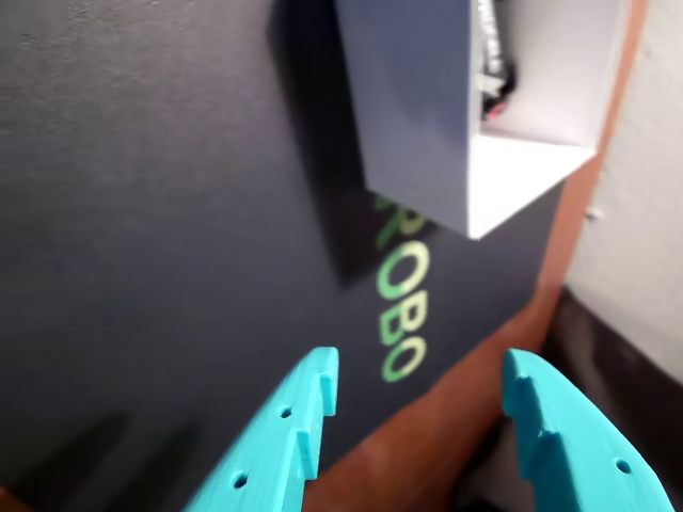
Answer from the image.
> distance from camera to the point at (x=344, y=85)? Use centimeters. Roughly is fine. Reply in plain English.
I'd say 17 cm.
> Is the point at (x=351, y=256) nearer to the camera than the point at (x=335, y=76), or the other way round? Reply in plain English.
the point at (x=335, y=76)
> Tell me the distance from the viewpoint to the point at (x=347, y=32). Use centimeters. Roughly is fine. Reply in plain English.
That's 16 cm.
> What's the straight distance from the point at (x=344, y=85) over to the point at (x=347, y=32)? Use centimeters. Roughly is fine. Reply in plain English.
Roughly 2 cm.
